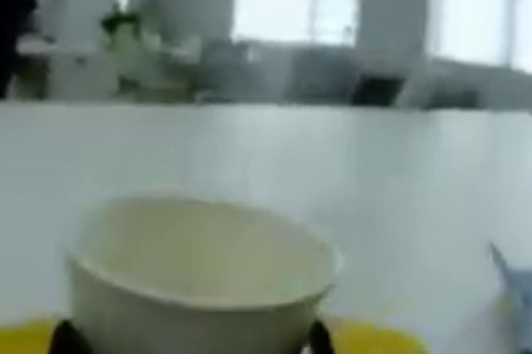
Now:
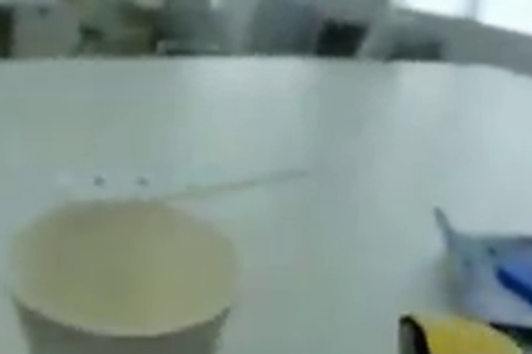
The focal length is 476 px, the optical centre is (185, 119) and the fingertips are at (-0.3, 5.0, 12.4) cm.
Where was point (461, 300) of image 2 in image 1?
[520, 335]
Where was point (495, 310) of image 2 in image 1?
out of view
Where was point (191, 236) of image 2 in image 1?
[268, 228]
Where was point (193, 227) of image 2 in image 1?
[269, 220]
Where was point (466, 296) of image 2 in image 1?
[525, 331]
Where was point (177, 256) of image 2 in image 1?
[256, 249]
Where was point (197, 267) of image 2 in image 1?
[278, 257]
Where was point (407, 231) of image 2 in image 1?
[453, 274]
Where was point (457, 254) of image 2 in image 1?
[516, 291]
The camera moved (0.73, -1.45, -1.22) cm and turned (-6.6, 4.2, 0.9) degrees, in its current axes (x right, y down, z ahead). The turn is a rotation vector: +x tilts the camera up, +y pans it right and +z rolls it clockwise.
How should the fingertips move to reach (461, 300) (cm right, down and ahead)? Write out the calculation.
In image 1: (520, 335)
Lens distortion: too large to triangulate
Depth by eye ≈ 22.2 cm
Right of the camera ≈ 15.6 cm
Down from the camera ≈ 10.2 cm
From the fingertips = (right, down, depth) - fingertips = (15.6, 10.2, 22.2) - (-0.3, 5.0, 12.4) = (15.9, 5.2, 9.8) cm
Is that point where the fingertips would close? no
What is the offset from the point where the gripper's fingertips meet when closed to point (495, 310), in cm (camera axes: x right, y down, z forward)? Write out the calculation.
In image 1: out of view, so can't triangulate
Depth by eye ≈ 20.6 cm
Right of the camera ≈ 17.1 cm
Down from the camera ≈ 10.5 cm
From the fingertips = (right, down, depth) - fingertips = (17.1, 10.5, 20.6) - (-0.3, 5.0, 12.4) = (17.4, 5.5, 8.2) cm
Is that point where the fingertips would close? no
